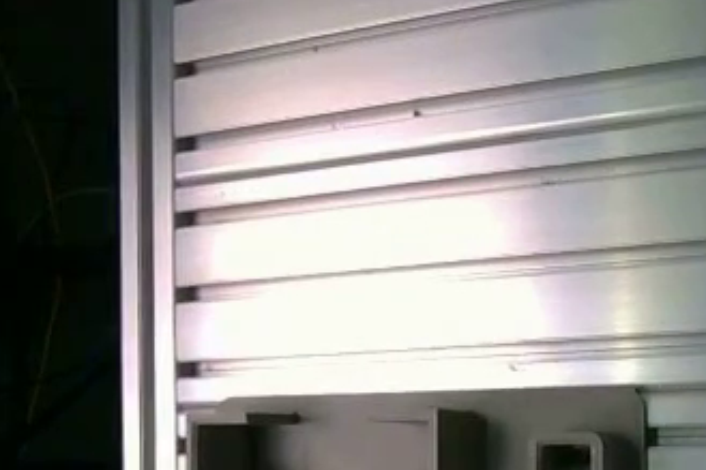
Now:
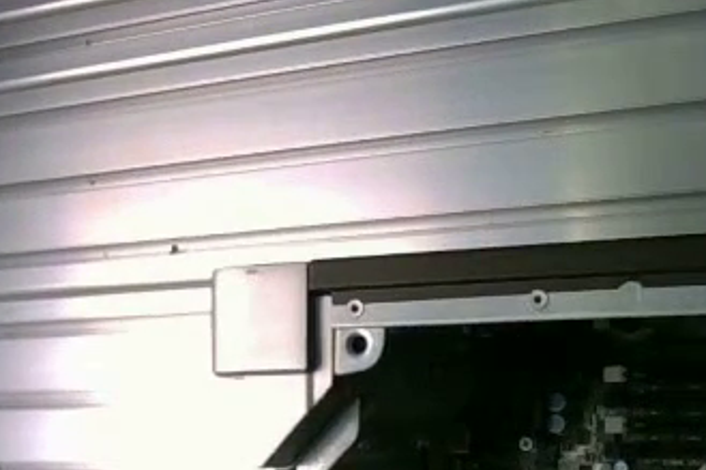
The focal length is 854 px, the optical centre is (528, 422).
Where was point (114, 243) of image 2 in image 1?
[346, 110]
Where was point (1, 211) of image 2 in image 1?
[208, 86]
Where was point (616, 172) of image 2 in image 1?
out of view
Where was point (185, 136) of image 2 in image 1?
out of view
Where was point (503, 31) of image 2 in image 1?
out of view
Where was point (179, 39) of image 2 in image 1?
out of view
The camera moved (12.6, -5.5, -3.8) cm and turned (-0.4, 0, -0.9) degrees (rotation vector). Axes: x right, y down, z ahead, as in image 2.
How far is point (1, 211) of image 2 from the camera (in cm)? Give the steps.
Same point in image 1: (208, 86)
Lens distortion: too large to triangulate
Depth ≈ 43.9 cm
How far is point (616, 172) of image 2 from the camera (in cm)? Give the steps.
Same point in image 1: out of view, so can't triangulate
Depth ≈ 34.2 cm
